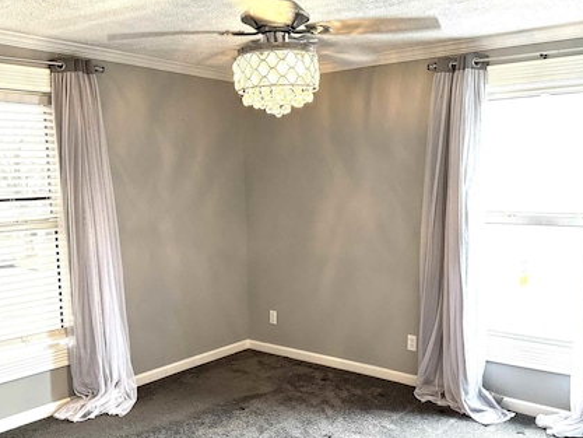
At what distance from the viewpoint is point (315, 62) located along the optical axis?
7.96ft

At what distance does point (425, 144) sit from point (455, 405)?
5.81ft

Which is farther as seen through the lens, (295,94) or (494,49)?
(494,49)

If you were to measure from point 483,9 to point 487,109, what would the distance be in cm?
90

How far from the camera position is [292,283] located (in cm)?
500

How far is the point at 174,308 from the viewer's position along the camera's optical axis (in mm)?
4676

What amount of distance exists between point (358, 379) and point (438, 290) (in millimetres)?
996

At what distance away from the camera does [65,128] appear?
382 centimetres

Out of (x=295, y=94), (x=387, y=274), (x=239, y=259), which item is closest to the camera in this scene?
(x=295, y=94)

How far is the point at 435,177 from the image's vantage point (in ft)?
13.0

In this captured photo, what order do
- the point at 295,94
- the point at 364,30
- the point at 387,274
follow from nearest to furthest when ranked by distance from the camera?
1. the point at 295,94
2. the point at 364,30
3. the point at 387,274

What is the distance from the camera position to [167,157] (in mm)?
4579

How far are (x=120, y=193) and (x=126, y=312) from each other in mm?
856

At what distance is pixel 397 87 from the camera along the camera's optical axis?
14.0 ft

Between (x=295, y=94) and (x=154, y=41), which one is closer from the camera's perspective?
(x=295, y=94)

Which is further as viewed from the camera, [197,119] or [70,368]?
[197,119]

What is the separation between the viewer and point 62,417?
3795 mm

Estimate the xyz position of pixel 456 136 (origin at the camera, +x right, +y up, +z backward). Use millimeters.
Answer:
(1058, 525, -3847)

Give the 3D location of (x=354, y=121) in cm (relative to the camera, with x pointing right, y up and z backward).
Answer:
(47, 73, -451)

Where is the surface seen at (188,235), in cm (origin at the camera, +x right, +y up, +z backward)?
(-82, -14, -476)

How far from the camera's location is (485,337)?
3891 mm

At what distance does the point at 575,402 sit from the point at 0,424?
348 cm

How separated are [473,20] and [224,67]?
207 centimetres
